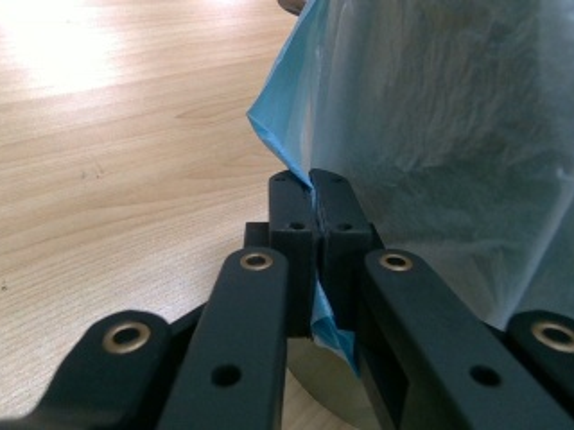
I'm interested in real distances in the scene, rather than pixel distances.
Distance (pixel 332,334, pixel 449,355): 39 mm.
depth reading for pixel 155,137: 275 mm.
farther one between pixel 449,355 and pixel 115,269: Pixel 115,269.
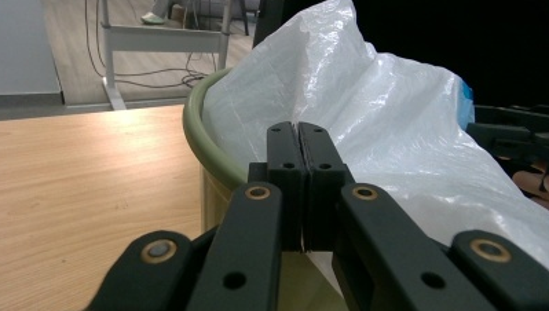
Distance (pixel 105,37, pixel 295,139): 1914 mm.
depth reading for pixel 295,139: 109 mm.
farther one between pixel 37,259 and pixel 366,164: Pixel 37,259.
